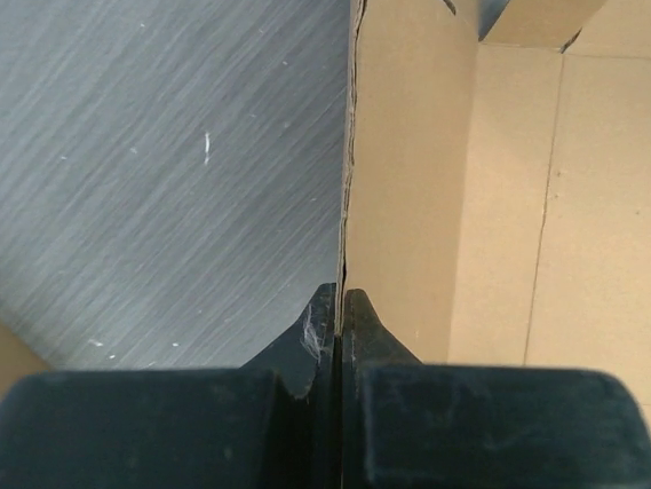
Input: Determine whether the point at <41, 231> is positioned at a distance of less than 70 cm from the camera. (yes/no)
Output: Yes
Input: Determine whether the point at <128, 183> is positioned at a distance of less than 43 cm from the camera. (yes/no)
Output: Yes
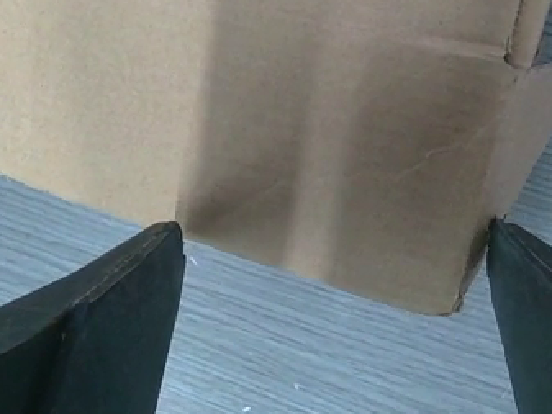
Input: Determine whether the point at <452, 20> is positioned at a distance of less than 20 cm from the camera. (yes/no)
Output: Yes
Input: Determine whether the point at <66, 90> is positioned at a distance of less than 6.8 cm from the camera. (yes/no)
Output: No
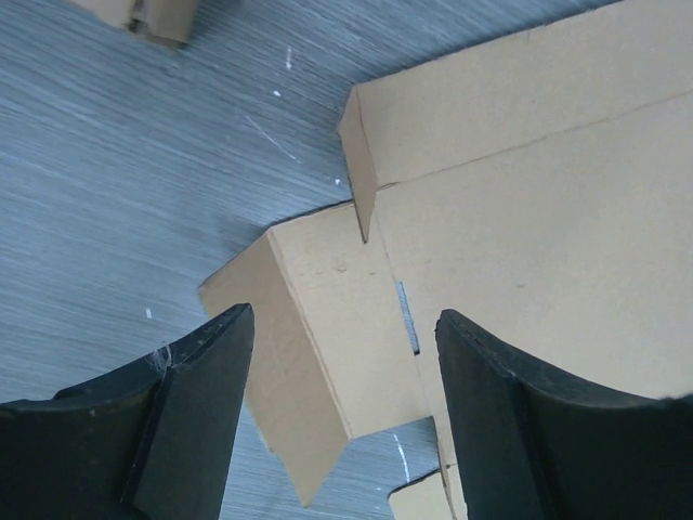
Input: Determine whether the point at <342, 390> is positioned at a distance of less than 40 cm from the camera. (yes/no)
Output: Yes
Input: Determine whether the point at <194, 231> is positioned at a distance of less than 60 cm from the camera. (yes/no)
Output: Yes
